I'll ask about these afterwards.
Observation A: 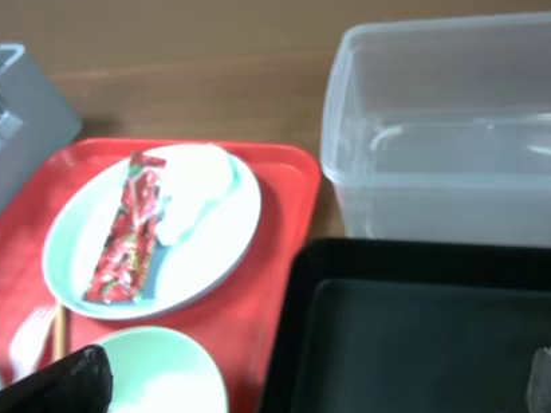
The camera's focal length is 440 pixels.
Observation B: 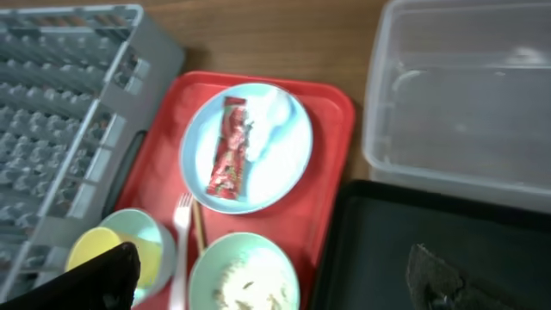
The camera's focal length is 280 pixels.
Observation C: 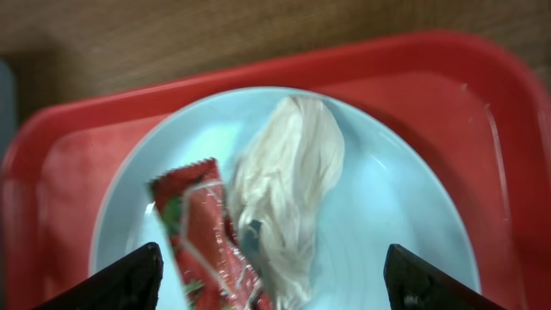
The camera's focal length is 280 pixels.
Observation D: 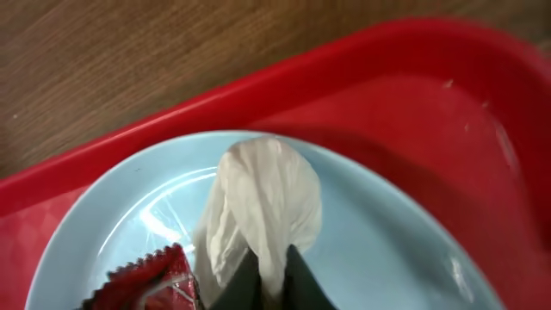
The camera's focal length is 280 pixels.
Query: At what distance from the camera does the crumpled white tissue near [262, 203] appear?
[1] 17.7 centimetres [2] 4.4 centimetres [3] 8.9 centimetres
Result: 3
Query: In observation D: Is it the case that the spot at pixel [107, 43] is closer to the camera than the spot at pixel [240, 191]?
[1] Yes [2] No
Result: 2
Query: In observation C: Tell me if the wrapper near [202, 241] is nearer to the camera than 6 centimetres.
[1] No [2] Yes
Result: 1
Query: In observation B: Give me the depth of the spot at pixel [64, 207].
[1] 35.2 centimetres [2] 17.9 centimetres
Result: 1
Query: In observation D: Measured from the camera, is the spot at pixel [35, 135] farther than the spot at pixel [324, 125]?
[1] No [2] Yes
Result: 2
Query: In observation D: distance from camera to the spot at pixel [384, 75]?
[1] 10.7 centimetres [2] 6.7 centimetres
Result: 1
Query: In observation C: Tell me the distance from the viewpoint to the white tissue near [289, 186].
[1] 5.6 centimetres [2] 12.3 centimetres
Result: 2
